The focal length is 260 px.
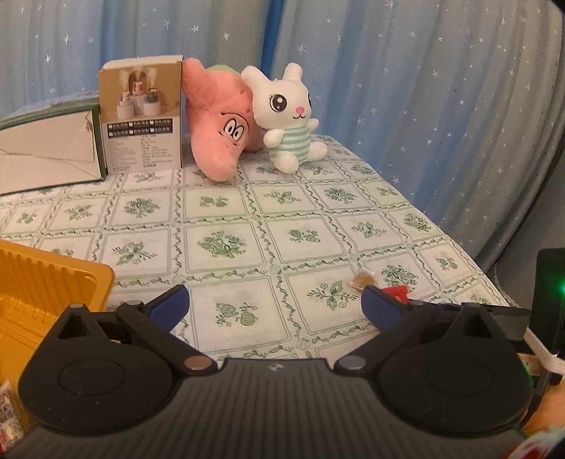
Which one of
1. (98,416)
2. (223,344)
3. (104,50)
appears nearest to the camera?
(98,416)

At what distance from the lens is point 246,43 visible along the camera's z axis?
482 mm

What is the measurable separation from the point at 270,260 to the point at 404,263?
178 millimetres

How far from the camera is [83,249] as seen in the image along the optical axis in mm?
251

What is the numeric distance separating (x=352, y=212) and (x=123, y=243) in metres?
0.32

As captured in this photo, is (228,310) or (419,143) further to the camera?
(419,143)

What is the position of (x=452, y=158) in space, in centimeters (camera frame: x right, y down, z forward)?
(64.8, -23.9, 78.9)

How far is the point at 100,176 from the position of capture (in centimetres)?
35.4

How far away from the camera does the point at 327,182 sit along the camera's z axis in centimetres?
45.2

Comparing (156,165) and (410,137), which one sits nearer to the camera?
(156,165)

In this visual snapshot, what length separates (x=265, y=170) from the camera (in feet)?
1.49

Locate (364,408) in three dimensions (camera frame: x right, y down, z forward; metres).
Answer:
(0.019, 0.039, 0.043)

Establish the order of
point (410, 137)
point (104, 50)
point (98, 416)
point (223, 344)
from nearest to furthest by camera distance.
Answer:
point (98, 416), point (223, 344), point (104, 50), point (410, 137)

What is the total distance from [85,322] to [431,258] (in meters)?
0.39

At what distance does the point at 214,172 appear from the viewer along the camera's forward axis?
0.38 metres

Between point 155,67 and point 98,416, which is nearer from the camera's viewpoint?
point 98,416

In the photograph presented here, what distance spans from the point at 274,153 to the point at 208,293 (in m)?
0.27

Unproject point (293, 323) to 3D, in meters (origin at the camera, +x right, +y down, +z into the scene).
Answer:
(0.017, 0.093, 0.231)

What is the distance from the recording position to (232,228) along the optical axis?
0.32 meters

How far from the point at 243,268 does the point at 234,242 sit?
0.04m

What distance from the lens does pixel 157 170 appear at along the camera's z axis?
408 millimetres

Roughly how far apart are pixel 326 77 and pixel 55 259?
637 millimetres

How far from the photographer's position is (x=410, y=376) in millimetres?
50
